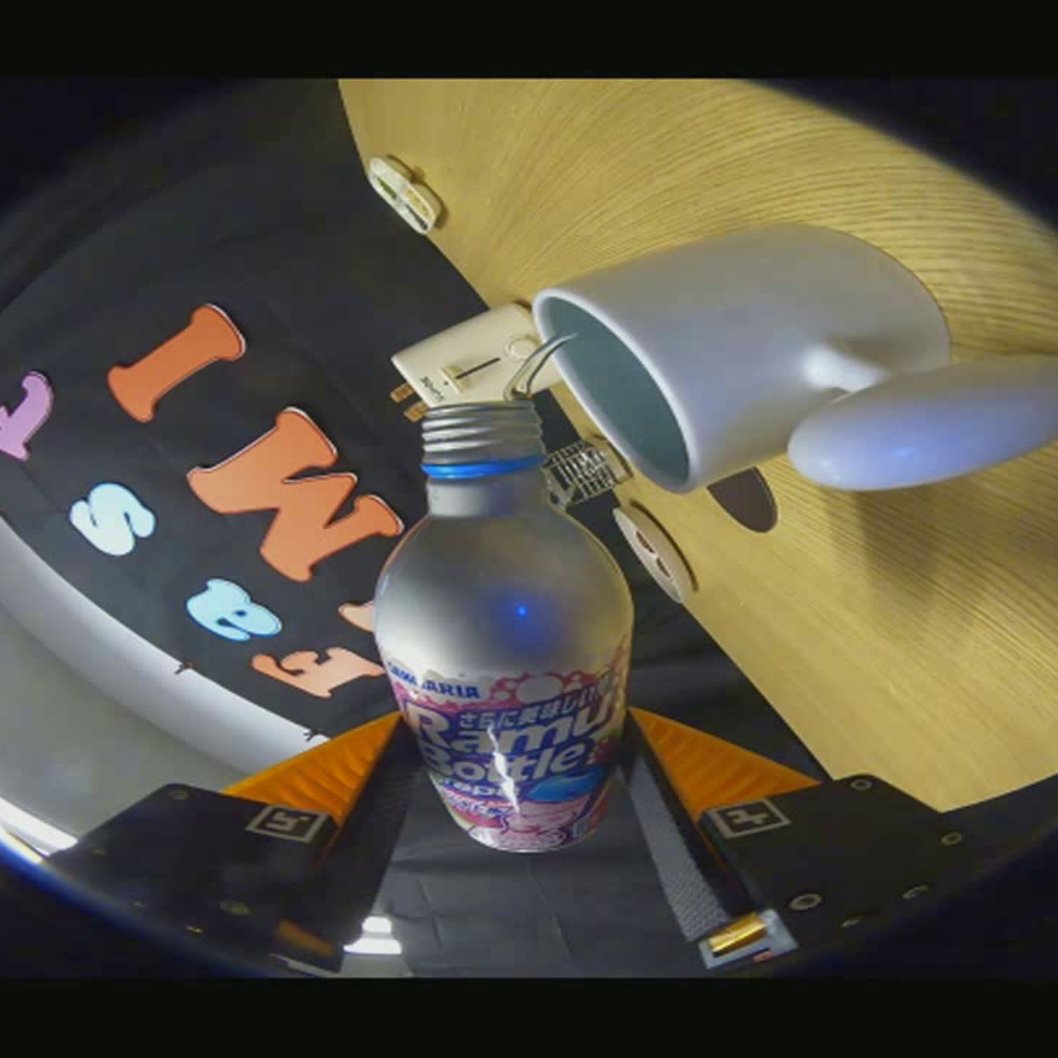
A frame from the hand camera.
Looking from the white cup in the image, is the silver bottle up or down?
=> Down.
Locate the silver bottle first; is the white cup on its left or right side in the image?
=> Right.
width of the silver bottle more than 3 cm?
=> Yes.
